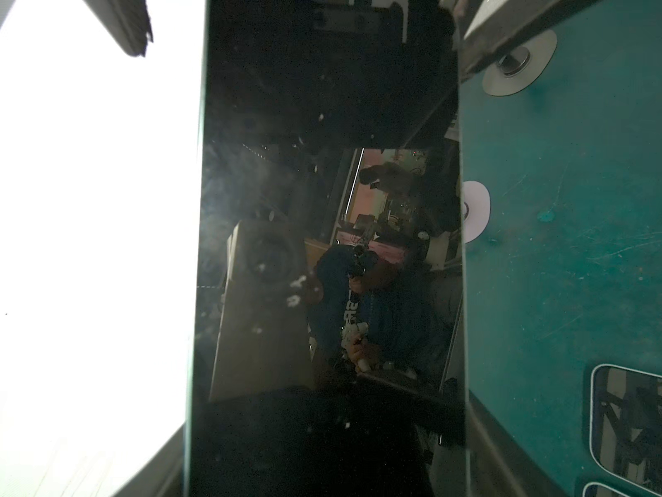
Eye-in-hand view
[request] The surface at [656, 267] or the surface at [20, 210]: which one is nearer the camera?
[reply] The surface at [656, 267]
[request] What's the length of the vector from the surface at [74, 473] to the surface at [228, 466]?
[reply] About 538 mm
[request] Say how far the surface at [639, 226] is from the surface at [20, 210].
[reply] About 655 mm
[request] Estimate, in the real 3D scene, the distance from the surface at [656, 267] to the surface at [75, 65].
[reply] About 663 mm
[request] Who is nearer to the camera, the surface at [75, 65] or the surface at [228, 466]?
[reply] The surface at [228, 466]
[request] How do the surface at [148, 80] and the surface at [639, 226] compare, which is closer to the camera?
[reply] The surface at [639, 226]
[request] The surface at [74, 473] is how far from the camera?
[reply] About 402 mm
